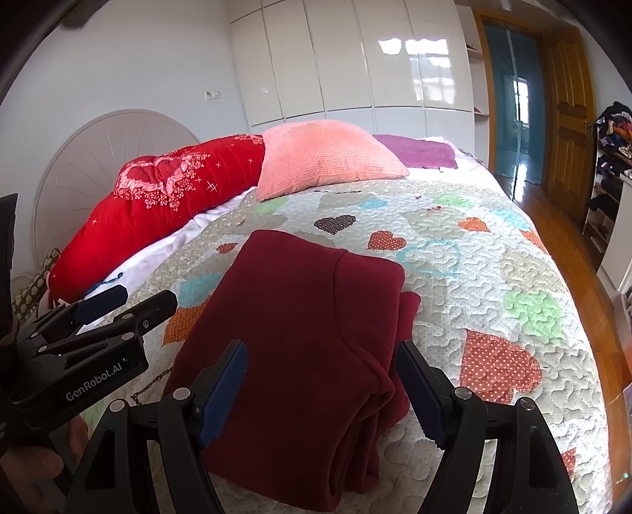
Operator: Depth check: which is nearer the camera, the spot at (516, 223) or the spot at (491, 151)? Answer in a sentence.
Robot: Comparing how far the spot at (516, 223) and the spot at (491, 151) are from the camera, the nearer is the spot at (516, 223).
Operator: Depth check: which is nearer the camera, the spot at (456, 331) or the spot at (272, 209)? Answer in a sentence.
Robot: Comparing how far the spot at (456, 331) and the spot at (272, 209) are from the camera, the nearer is the spot at (456, 331).
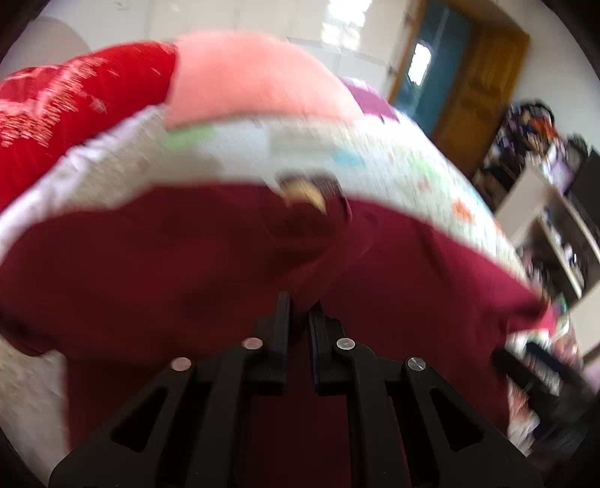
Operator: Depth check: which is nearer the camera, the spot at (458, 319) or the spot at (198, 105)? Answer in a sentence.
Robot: Comparing how far the spot at (458, 319) and the spot at (198, 105) are from the camera, the nearer is the spot at (458, 319).
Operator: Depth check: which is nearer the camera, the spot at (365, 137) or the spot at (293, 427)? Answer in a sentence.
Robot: Comparing how far the spot at (365, 137) and the spot at (293, 427) are from the camera, the nearer is the spot at (293, 427).
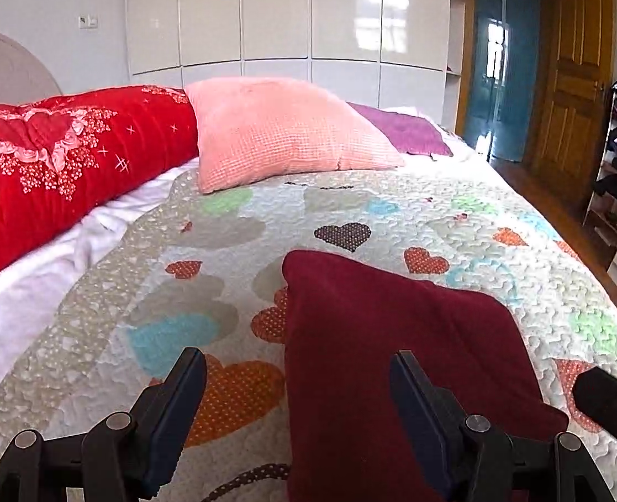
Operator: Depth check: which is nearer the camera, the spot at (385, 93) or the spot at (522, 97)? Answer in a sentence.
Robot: Comparing how far the spot at (385, 93) and the spot at (522, 97) are from the camera, the nearer is the spot at (385, 93).
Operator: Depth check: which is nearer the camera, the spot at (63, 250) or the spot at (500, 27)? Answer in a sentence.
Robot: Comparing how far the spot at (63, 250) and the spot at (500, 27) are from the camera, the nearer is the spot at (63, 250).
